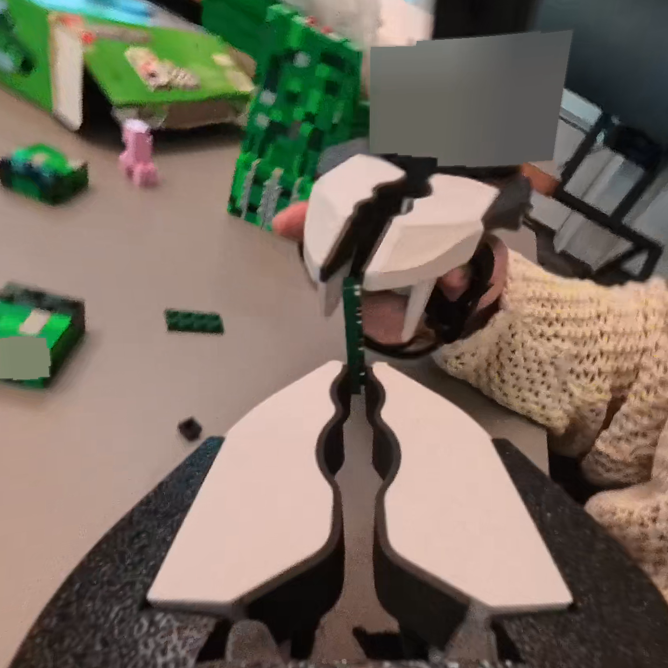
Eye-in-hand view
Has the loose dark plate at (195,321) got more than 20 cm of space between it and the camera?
yes
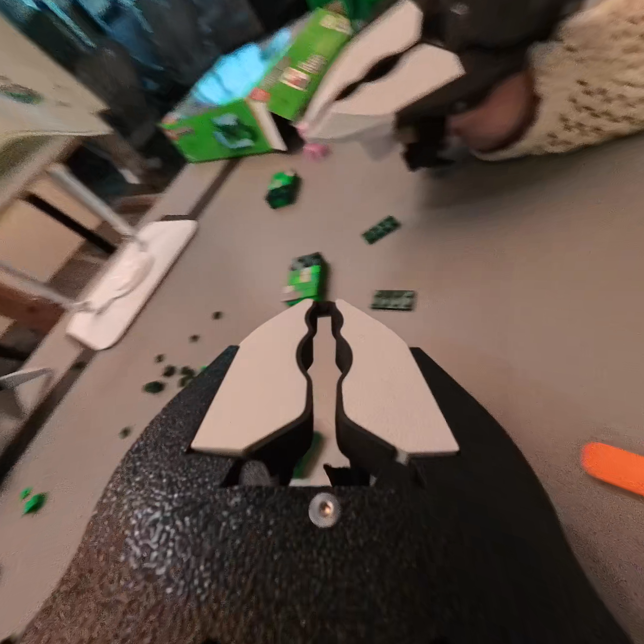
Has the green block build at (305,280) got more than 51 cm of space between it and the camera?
no
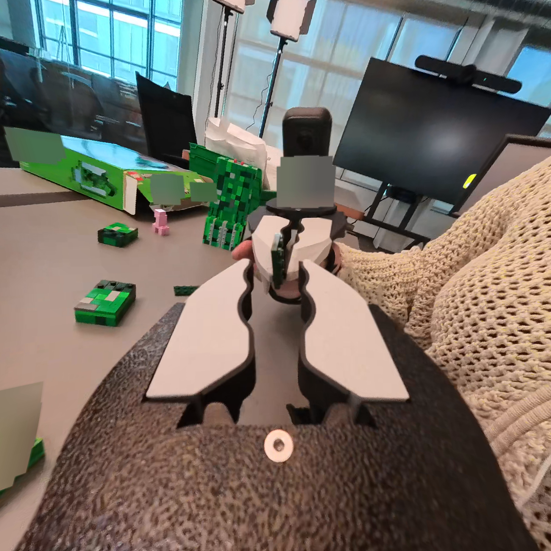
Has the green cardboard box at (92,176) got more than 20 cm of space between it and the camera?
yes
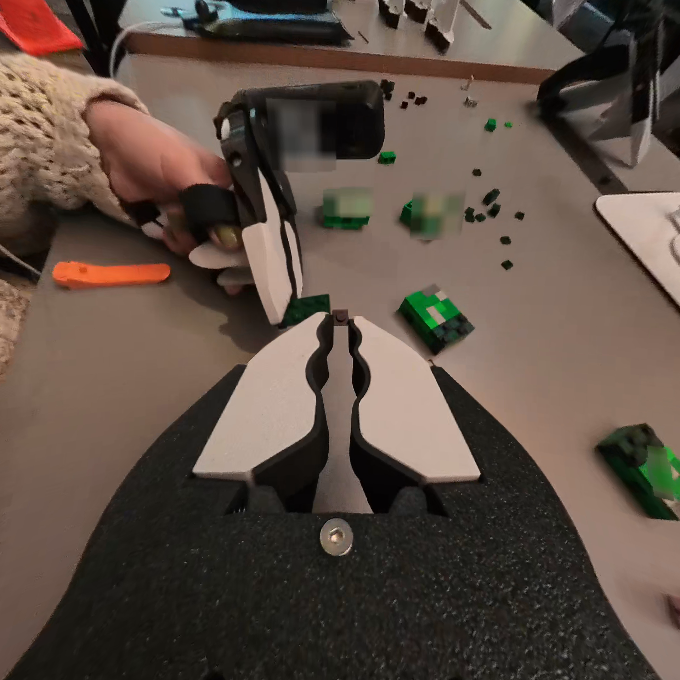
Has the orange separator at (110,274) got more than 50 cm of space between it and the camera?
no
